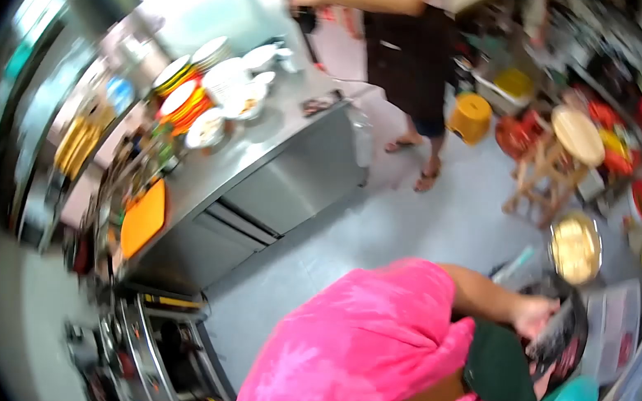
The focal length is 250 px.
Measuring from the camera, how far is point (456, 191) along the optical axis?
135.4cm

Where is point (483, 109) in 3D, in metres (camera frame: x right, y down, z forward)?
(0.931, -0.540, 1.182)

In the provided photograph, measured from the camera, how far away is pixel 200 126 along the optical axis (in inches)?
38.32

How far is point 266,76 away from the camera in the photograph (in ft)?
3.14

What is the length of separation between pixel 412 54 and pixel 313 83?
45.5cm

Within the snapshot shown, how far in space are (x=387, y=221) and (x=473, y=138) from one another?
75.4 centimetres

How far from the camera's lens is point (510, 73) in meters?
1.40

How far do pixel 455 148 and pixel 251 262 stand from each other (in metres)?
1.47

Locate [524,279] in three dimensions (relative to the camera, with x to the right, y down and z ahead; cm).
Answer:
(53.7, 21.5, 49.0)

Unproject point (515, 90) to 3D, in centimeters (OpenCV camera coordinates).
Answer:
(155.5, -92.7, 146.9)

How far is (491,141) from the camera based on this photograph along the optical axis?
1.36m

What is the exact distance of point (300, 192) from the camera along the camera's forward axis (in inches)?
61.19

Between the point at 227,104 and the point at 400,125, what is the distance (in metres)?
1.07

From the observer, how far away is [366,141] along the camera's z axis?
1.11m

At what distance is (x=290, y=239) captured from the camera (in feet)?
5.08

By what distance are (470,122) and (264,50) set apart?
1.17m

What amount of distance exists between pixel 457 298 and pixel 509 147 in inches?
57.26

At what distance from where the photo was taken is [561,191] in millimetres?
875
